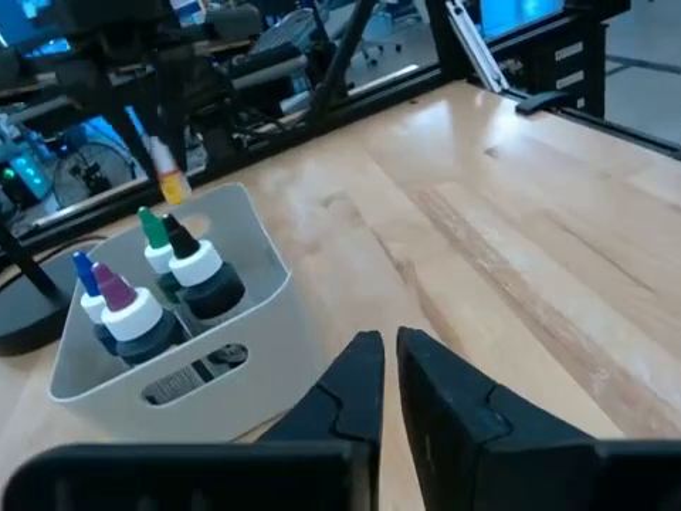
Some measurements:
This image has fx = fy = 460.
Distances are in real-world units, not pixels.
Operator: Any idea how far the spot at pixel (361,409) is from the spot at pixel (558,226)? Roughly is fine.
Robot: About 12 inches.
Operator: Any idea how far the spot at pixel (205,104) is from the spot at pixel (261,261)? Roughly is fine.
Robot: About 13 inches.
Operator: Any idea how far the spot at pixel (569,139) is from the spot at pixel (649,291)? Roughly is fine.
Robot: About 9 inches.
